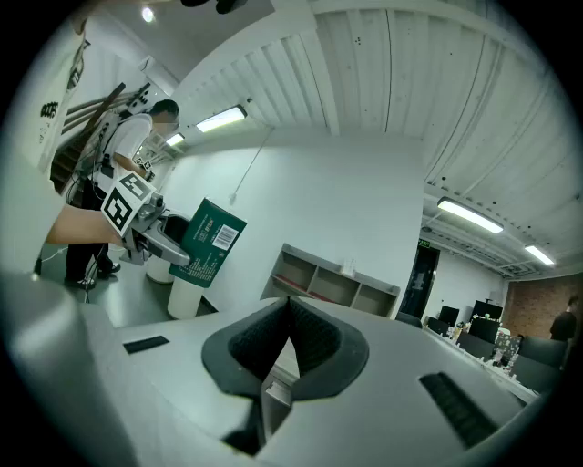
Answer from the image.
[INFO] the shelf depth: 100 centimetres.
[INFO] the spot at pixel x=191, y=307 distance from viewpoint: 90 centimetres.
